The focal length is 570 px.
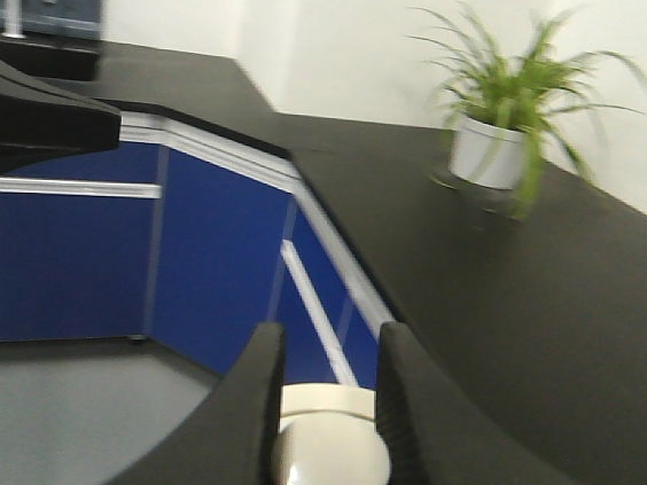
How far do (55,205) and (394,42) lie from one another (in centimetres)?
90.0

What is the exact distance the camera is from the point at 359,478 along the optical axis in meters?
0.08

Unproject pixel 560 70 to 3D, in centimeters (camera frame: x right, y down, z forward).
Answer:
(43.7, -31.8, 104.2)

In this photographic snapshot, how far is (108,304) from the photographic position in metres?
1.52

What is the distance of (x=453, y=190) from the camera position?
1084 millimetres

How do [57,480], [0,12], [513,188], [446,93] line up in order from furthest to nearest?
[0,12], [446,93], [57,480], [513,188]

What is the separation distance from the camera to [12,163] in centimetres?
28.7

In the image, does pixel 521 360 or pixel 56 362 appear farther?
pixel 56 362

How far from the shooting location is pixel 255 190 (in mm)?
1239

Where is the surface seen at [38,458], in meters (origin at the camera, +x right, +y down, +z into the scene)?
(-0.636, 0.482, 1.299)

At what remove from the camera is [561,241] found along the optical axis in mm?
956

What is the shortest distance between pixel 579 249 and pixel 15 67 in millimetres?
1522

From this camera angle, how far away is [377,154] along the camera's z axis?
1.22m

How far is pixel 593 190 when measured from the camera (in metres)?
1.21

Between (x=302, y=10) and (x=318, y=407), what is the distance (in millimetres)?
1283

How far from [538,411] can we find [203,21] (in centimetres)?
170.4

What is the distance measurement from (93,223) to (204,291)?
0.32m

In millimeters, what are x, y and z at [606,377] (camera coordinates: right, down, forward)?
(308, 148, 625)

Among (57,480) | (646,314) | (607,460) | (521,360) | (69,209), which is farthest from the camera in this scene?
(69,209)

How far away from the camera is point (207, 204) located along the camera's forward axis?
1.33m

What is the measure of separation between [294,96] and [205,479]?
1.37 metres

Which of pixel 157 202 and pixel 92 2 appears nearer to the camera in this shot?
pixel 157 202
